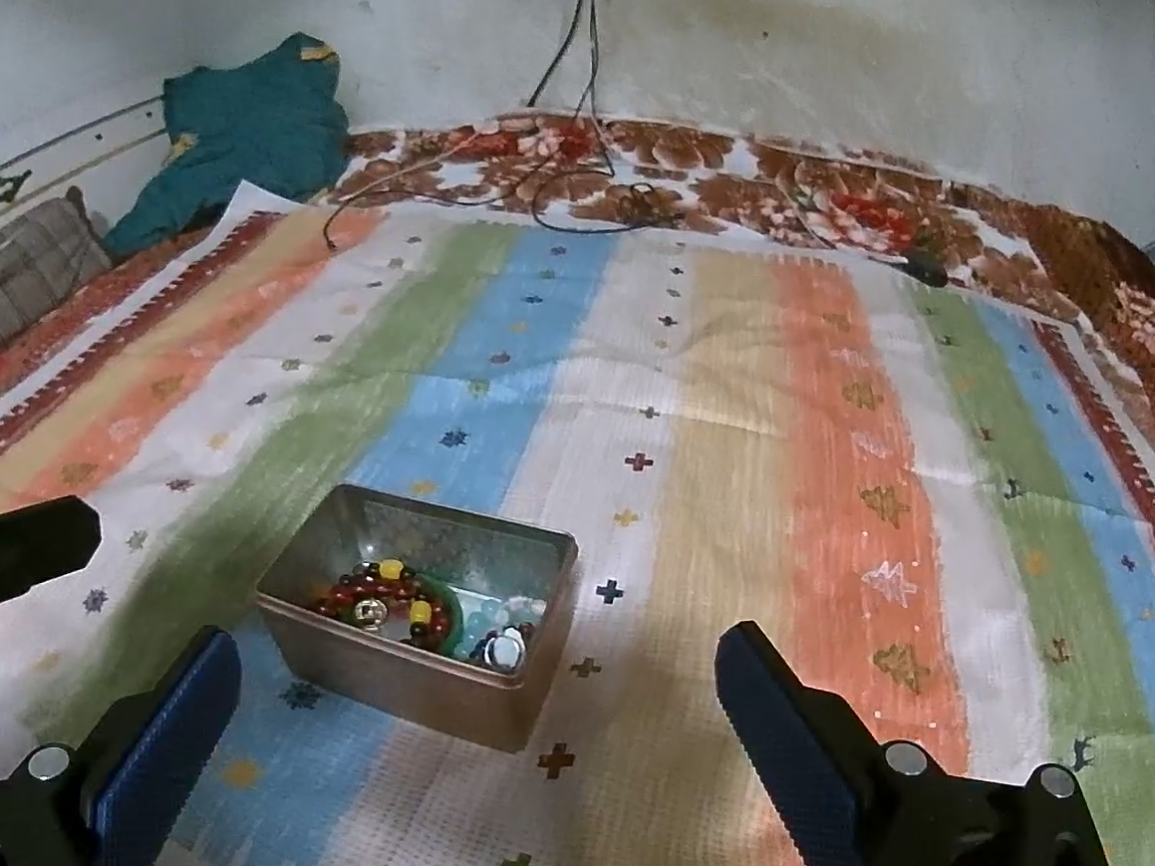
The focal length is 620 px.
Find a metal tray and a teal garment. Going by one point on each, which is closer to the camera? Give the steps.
Metal tray: at (480, 554), depth ≈ 33.4 cm
Teal garment: at (265, 122), depth ≈ 97.1 cm
Depths: 33.4 < 97.1
Closer: metal tray
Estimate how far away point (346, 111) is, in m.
1.12
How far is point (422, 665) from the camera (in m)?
0.25
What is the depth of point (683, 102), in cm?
90.4
